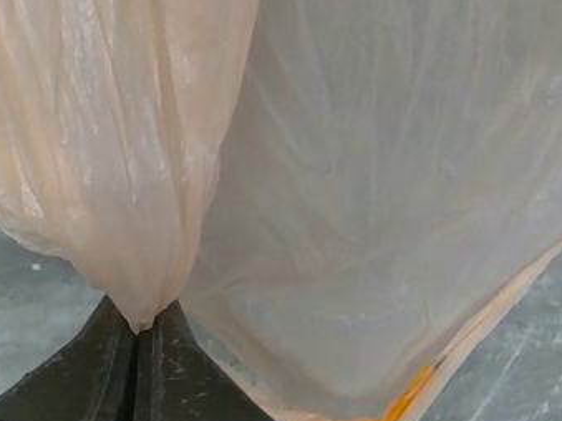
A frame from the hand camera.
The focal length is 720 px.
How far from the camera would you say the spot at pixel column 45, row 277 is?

around 20.9 cm

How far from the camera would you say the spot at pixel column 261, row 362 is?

around 23.4 cm

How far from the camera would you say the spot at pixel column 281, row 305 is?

around 23.2 cm

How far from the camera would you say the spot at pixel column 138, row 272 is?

around 12.8 cm

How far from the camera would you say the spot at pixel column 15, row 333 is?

around 21.1 cm

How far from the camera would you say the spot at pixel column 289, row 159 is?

around 22.1 cm

